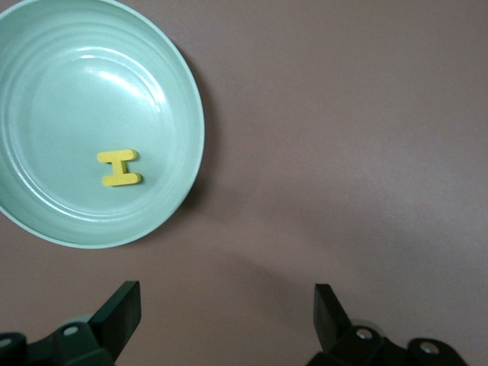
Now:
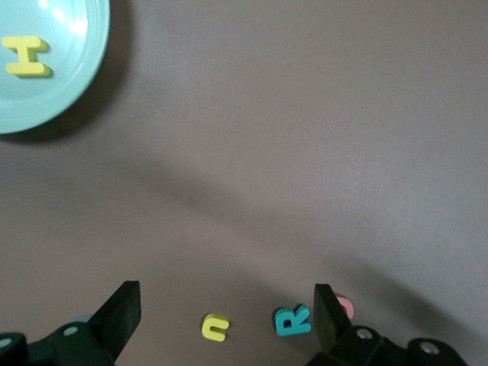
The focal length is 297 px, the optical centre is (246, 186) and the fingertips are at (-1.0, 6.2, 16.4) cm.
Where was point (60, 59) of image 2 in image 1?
[150, 165]
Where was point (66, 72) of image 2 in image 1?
[157, 177]
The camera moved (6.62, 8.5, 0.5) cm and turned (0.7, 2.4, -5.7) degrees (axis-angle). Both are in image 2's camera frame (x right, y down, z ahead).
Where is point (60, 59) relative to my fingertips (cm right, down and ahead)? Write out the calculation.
Same point in image 1: (150, 165)
Lens distortion: small
Without the rotation = (150, 165) rotated by (-0.7, -2.4, 5.7) degrees = (139, 158)
Disparity in y = 158 - 59 = 99 px
Pixels from centre = 158 - 186 = -28 px
Depth = (focal length * move down - pixels from centre * move ahead) / disparity = (297 * 8.5 - (-28) * 0.5) / 99 = (2524.5 - (-14)) / 99 = 2538.5 / 99 = 25.6 cm
Right of the camera ≈ -16.2 cm
Down from the camera ≈ -11.1 cm
Offset = (right, down, depth) - fingertips = (-16.2, -11.1, 25.6) - (-1.0, 6.2, 16.4) = (-15.2, -17.3, 9.2) cm
Is that point where the fingertips would close? no
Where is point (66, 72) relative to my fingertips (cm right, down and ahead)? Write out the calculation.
Same point in image 1: (157, 177)
Lens distortion: small
Without the rotation = (157, 177) rotated by (-0.7, -2.4, 5.7) degrees = (145, 171)
Disparity in y = 171 - 72 = 99 px
Pixels from centre = 171 - 186 = -15 px
Depth = (focal length * move down - pixels from centre * move ahead) / disparity = (297 * 8.5 - (-15) * 0.5) / 99 = (2524.5 - (-7.5)) / 99 = 2532 / 99 = 25.6 cm
Right of the camera ≈ -15.7 cm
Down from the camera ≈ -9.9 cm
Offset = (right, down, depth) - fingertips = (-15.7, -9.9, 25.6) - (-1.0, 6.2, 16.4) = (-14.7, -16.1, 9.2) cm
Is that point where the fingertips would close? no
